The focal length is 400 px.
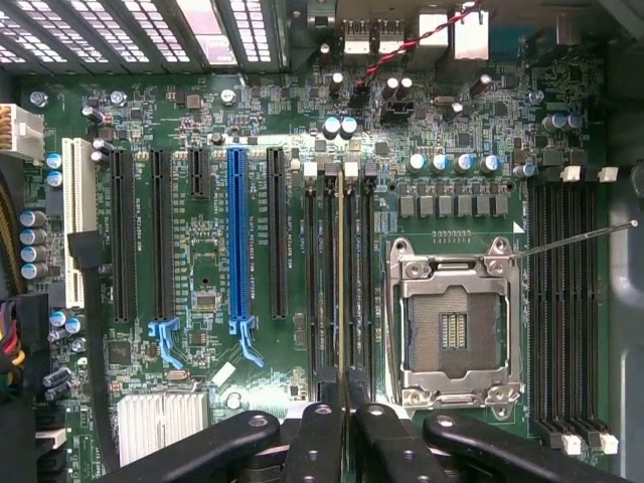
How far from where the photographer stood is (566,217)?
0.219 m

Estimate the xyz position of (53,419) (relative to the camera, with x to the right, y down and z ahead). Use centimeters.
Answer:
(-14.2, 9.2, 20.8)

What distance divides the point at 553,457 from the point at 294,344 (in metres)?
0.147

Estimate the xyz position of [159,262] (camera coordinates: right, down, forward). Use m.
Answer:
(-0.085, 0.008, 0.209)

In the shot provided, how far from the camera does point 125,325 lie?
21.3 cm

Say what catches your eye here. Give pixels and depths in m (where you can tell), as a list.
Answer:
- ram (340, 283)
- open processor socket (459, 328): 0.218 m

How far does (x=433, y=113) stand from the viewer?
0.716 ft

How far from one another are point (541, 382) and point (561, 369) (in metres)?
0.014

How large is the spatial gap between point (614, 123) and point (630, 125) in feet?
0.037

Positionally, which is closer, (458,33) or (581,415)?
(458,33)

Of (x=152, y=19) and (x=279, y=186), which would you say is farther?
(x=279, y=186)

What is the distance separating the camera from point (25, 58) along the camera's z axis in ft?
0.633

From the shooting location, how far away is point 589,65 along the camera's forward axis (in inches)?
8.76

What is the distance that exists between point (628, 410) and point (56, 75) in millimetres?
358

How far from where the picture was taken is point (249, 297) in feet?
0.695

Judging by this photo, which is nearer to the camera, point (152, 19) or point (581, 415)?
point (152, 19)

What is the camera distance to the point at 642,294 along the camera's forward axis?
207 mm

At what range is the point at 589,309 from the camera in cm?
21.8
